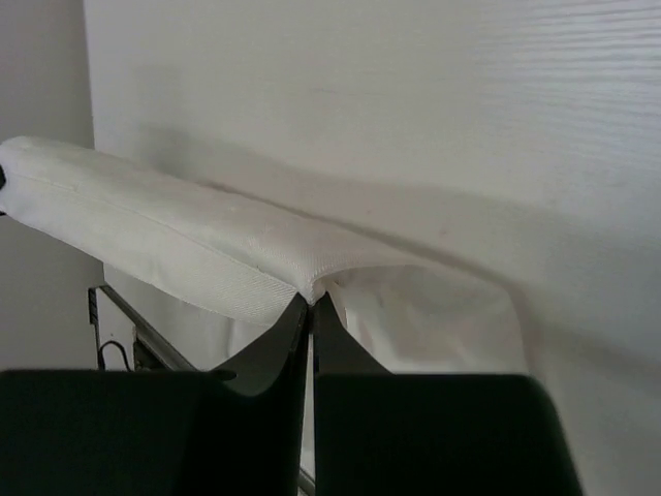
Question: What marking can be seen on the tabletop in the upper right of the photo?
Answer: It has faint, thin lines like wood grain.

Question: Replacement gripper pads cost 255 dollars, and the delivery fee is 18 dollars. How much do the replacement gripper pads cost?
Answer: 255 dollars

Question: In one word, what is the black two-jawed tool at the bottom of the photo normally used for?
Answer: Gripping

Question: I need the actual distance from pixel (511, 99) to the spot at (165, 238), not the on-screen one. Roughly is fine. Use a full sentence.
Answer: The direct distance between pixel (511, 99) and the spot at (165, 238) works out to 8 inches.

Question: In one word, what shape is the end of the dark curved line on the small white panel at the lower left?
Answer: Hooked

